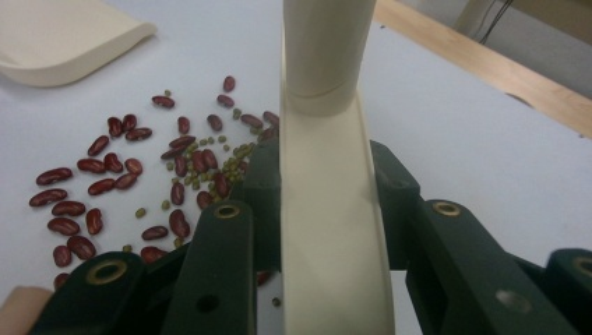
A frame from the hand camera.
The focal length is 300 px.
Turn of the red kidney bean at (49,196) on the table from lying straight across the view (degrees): 27
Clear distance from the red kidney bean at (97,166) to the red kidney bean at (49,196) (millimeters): 15
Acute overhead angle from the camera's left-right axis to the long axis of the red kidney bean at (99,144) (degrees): 68
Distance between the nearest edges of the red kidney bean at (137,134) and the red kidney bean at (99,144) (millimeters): 10
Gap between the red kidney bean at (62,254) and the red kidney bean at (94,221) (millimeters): 11
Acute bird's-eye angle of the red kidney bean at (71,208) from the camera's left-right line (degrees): 3
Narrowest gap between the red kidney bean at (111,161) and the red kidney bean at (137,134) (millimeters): 13
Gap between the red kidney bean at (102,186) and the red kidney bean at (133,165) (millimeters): 10
